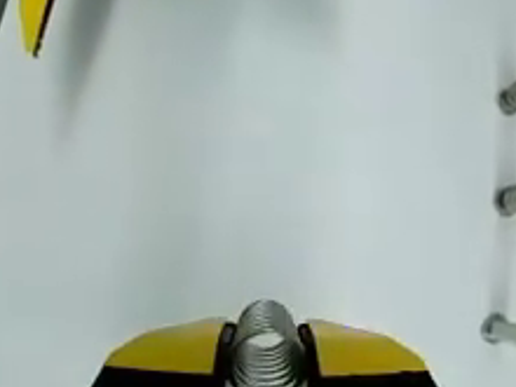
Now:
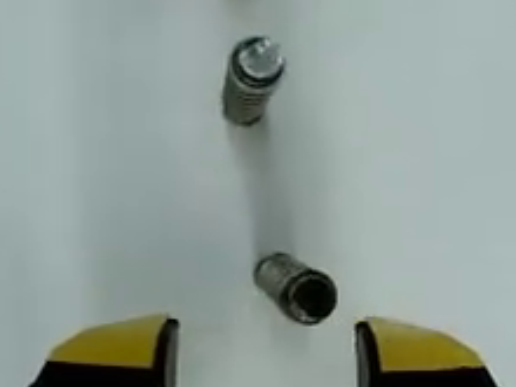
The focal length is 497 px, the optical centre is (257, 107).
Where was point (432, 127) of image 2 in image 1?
out of view
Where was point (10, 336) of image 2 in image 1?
hidden
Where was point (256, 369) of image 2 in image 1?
[478, 374]
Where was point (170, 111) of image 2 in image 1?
[462, 197]
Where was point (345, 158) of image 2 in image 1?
out of view
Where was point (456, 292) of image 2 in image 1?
out of view
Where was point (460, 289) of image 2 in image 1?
out of view
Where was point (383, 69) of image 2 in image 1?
out of view
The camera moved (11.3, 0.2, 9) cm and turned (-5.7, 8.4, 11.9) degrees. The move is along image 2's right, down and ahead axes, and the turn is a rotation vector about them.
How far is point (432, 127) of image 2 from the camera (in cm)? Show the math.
In image 1: out of view, so can't triangulate
Depth ≈ 19.4 cm
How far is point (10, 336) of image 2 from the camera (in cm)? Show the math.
In image 1: hidden, so can't triangulate
Depth ≈ 15.6 cm
